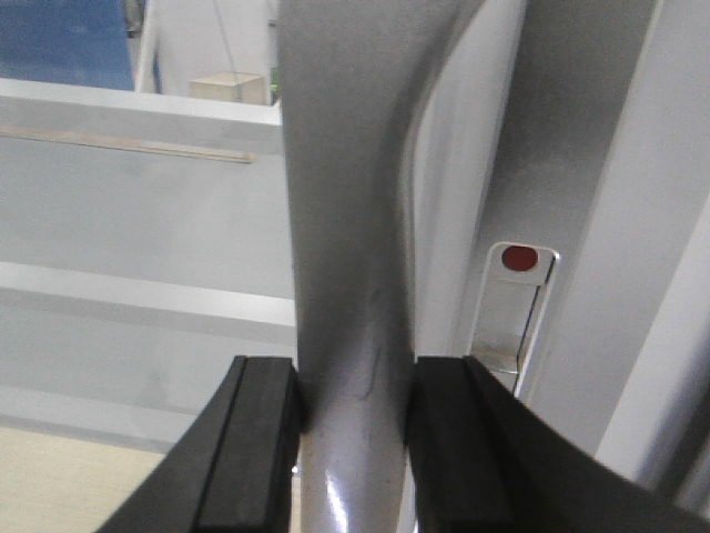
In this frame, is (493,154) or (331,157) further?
(493,154)

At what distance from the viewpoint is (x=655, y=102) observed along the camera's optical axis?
18.8cm

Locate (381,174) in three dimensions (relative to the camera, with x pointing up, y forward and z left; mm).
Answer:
(10, 77, -4)

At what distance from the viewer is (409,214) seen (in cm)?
8.5

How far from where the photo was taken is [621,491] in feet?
0.220

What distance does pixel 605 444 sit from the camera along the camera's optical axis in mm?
241

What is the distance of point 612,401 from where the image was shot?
0.750 ft

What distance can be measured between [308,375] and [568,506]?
50 millimetres

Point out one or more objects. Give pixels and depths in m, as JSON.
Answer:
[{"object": "curved grey handle", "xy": [345, 222], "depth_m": 0.083}]

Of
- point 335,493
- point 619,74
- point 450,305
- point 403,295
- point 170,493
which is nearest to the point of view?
point 170,493

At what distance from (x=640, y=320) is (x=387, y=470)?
149 millimetres

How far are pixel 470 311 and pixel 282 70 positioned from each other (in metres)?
0.175

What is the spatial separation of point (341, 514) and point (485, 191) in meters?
0.132

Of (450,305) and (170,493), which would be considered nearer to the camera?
(170,493)

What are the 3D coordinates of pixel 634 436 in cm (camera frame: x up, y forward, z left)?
(-8.3, 24.0, -12.2)

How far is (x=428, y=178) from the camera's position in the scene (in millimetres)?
227

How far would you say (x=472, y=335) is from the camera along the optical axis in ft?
0.761

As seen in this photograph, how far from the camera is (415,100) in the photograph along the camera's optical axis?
2.78 inches
